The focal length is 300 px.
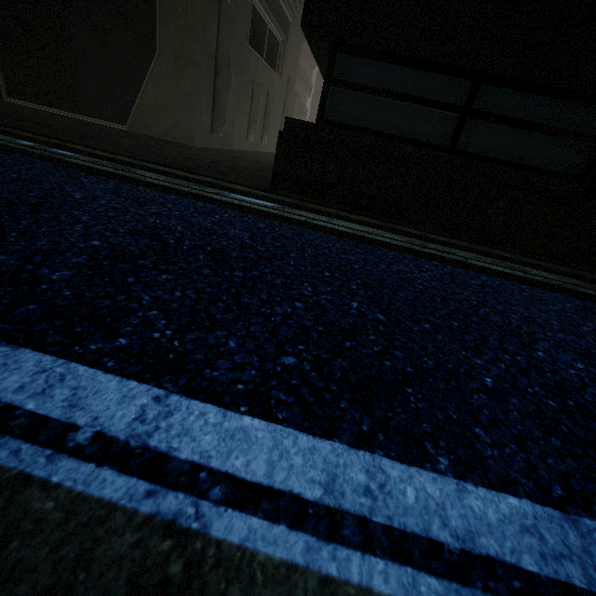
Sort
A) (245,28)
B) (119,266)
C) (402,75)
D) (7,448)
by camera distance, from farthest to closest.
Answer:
(245,28)
(402,75)
(119,266)
(7,448)

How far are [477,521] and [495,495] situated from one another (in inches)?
4.8

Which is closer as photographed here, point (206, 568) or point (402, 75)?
point (206, 568)

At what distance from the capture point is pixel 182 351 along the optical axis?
42.6 inches

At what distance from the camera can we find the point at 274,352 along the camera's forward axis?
1.19 m

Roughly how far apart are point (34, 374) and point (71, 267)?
75cm

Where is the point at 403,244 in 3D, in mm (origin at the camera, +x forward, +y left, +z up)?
(3375, -1197, 606)

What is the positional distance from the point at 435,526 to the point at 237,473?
0.50 metres

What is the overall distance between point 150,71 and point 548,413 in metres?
10.9

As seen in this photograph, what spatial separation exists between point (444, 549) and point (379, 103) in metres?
4.97

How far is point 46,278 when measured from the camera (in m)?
1.31

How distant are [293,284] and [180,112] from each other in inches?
360

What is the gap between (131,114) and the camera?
8.76 m

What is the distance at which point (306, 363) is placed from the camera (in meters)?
1.17

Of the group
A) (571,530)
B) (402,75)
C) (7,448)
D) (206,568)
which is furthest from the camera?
(402,75)

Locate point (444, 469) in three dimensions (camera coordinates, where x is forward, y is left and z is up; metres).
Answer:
(0.87, -0.43, -0.50)

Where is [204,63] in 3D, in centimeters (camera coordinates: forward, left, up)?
(821, 258, 645)

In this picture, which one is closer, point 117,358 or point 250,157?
point 117,358

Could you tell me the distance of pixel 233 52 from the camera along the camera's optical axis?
960 centimetres

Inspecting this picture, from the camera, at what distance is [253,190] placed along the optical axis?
4395 mm

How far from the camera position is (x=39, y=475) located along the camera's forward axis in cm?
65

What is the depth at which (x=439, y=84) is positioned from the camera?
4055mm

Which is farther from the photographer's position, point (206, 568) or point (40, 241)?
point (40, 241)
